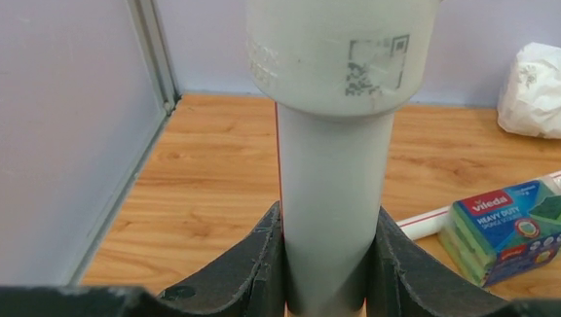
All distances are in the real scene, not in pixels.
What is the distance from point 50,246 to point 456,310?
1.711ft

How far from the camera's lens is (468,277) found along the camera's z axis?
1.344ft

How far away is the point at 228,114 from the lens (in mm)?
667

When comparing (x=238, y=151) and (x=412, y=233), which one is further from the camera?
(x=238, y=151)

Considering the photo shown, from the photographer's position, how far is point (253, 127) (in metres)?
0.64

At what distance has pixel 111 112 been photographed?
0.60 m

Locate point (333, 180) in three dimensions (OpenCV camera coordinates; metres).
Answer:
(0.011, 0.004, 0.085)

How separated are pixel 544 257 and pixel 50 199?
535 millimetres

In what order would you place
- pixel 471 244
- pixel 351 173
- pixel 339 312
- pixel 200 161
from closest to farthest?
pixel 351 173
pixel 339 312
pixel 471 244
pixel 200 161

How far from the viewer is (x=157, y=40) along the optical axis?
67.6 cm

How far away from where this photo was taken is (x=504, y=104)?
56.4cm

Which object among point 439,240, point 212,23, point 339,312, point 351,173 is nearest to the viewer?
point 351,173

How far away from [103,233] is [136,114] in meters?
0.21

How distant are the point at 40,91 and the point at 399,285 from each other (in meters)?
0.48

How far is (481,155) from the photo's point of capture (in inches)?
22.10

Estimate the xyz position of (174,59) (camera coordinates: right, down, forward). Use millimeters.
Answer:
(-169, -161, 710)

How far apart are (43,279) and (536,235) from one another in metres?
0.52

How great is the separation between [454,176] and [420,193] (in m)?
0.06

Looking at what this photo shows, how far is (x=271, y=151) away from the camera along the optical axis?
1.954 feet

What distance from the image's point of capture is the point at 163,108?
72.7cm

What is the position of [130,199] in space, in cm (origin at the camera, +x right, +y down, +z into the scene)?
(-18.3, 5.1, 54.4)

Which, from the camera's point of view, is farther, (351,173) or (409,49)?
(351,173)

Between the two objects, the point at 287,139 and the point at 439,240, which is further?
the point at 439,240
